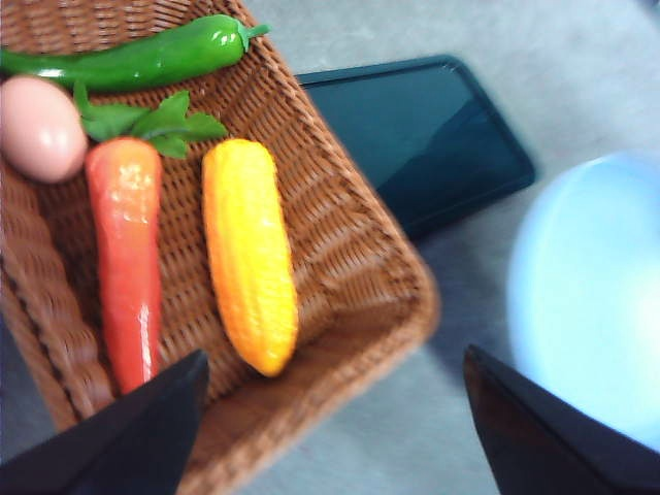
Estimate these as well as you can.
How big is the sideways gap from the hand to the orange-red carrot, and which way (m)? left by 0.108 metres
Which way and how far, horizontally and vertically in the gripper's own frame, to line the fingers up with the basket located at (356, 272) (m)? right by 0.011 metres, down by 0.049 metres
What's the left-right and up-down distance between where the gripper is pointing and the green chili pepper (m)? left by 0.122 metres, up by 0.077 metres
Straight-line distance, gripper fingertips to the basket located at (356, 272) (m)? 0.177 metres
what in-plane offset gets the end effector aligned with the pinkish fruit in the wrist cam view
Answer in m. left by 0.156 metres, up by 0.045 metres
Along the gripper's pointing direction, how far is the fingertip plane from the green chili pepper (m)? 0.213 metres
